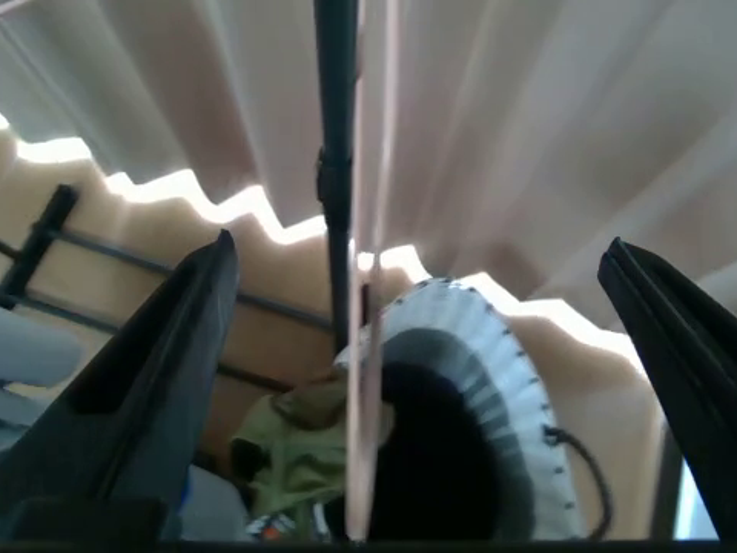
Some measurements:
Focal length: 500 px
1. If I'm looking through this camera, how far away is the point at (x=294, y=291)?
About 111.4 cm.
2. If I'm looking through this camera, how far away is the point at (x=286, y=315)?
About 109.6 cm.
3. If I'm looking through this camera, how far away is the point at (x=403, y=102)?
About 64.4 cm.
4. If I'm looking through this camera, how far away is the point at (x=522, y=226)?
About 85.3 cm.
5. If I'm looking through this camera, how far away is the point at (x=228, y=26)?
About 60.8 cm.
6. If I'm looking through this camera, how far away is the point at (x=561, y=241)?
About 86.2 cm.
